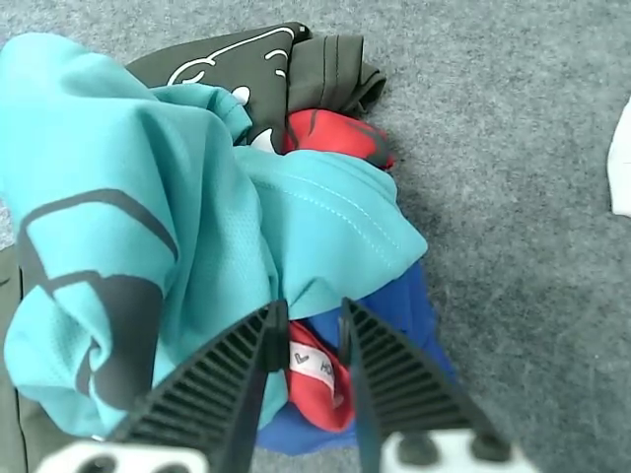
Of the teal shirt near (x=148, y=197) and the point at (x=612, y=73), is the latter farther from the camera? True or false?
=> true
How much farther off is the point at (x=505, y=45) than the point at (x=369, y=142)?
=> approximately 2.6 in
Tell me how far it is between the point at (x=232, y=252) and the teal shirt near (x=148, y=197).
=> approximately 1.3 in
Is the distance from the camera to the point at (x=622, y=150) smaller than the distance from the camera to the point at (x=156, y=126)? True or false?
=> false
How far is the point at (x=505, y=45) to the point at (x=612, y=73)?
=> approximately 2.4 in
